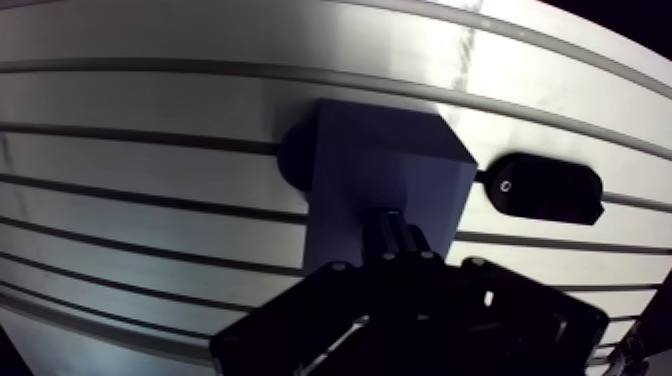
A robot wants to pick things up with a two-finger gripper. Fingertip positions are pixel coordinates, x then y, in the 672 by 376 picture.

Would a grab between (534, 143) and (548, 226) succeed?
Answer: No

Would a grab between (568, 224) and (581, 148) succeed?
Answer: Yes

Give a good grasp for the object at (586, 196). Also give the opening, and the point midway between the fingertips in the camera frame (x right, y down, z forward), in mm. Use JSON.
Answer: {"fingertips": [[539, 222], [562, 152]], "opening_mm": 57, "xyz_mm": [162, -2, 237]}

